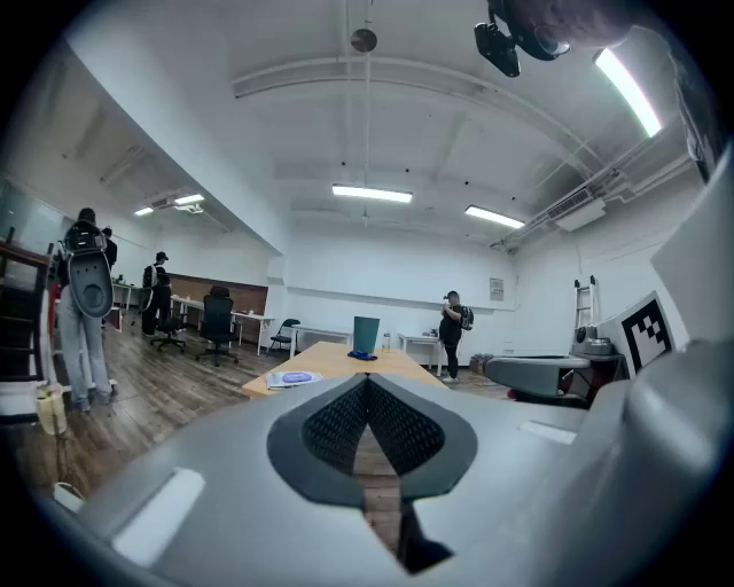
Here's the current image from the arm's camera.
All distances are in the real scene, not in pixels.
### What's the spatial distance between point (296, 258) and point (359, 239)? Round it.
151cm

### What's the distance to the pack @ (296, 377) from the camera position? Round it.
58cm

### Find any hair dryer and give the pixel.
I don't see the hair dryer anywhere in the frame.

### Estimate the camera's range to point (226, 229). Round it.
380cm

